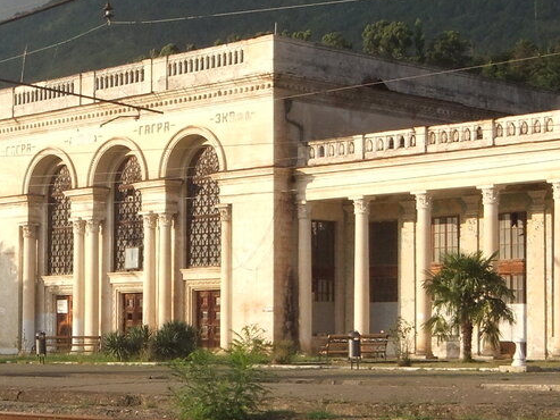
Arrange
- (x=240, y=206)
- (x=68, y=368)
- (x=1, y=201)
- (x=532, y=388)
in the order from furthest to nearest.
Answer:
(x=1, y=201) > (x=240, y=206) > (x=68, y=368) > (x=532, y=388)

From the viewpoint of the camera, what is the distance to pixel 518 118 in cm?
3436

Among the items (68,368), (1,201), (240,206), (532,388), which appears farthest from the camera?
(1,201)

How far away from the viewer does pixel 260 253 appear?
39.0m

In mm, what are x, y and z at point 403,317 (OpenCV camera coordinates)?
(3716, 3238, 38674)

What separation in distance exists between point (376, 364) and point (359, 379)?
259 inches

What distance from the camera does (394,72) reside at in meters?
42.5

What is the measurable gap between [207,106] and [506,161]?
10287mm

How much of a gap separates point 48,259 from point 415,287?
1503cm

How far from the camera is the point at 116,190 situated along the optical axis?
44203 millimetres

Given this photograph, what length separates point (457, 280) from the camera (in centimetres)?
2924

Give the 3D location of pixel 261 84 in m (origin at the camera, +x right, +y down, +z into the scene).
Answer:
(-0.56, -3.76, 38.38)

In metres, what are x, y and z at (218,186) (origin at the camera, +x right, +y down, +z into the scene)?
(-1.95, -0.74, 40.34)

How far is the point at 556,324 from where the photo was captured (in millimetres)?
35156

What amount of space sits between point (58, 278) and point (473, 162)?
57.8ft

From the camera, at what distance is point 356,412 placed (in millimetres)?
19062

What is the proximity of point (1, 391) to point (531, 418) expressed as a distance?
11.0 metres

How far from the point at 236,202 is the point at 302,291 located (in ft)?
11.3

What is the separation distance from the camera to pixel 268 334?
38275 mm

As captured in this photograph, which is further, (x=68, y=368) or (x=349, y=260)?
(x=349, y=260)

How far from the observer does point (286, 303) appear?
1533 inches

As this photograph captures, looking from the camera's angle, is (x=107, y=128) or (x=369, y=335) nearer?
(x=369, y=335)

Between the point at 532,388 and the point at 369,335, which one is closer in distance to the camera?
the point at 532,388
